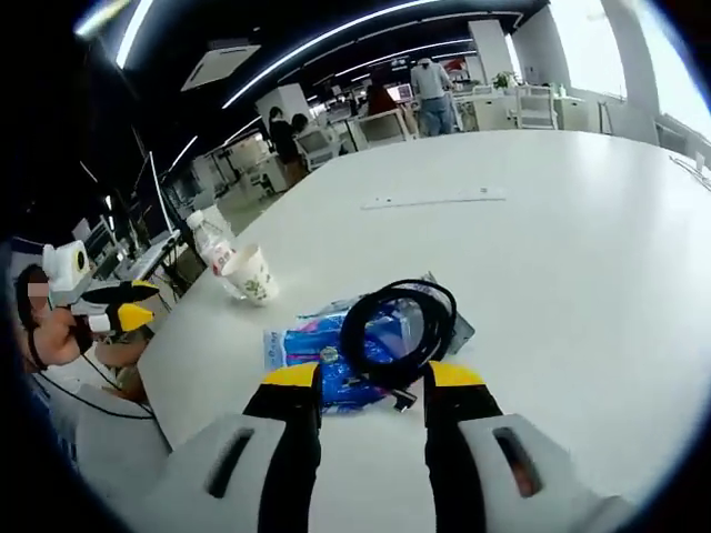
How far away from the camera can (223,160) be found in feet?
13.29

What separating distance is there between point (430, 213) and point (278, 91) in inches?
204.60

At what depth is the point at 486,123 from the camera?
2.27 meters

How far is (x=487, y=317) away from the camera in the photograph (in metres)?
0.20

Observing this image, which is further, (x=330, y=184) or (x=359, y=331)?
(x=330, y=184)

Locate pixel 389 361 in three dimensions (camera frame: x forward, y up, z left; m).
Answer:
(0.177, -0.082, -0.018)

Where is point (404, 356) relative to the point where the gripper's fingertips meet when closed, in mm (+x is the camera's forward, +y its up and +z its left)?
(41, -20, -18)

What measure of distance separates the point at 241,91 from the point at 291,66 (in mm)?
1211

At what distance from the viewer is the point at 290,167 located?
3.37 meters

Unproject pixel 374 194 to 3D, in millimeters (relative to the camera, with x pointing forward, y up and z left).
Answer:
(530, 150, -20)

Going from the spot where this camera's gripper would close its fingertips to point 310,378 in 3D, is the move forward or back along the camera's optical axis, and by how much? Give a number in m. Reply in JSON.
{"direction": "back", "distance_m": 0.040}

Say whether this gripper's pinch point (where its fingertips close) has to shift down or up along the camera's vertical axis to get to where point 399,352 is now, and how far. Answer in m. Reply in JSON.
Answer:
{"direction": "down", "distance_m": 0.021}

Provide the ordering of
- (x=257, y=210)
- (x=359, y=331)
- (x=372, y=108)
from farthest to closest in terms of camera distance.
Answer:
1. (x=257, y=210)
2. (x=372, y=108)
3. (x=359, y=331)

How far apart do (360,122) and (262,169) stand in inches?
113.66

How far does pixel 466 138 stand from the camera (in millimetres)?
720

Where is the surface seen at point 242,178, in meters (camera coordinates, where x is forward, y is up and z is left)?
(4.123, 1.666, 2.531)

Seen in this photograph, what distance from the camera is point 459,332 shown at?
0.18 m

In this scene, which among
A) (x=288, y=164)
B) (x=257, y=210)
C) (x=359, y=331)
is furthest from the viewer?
(x=257, y=210)

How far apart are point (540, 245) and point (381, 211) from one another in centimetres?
29.5

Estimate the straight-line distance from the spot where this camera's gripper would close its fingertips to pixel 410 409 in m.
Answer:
0.08

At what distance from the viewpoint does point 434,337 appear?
0.17 m

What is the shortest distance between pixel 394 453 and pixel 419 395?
0.181 ft

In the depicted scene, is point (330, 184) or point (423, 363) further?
point (330, 184)

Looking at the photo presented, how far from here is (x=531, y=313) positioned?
0.608 feet

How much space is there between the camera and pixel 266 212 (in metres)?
0.75

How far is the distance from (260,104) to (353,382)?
18.239 feet

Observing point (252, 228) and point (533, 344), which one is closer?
point (533, 344)
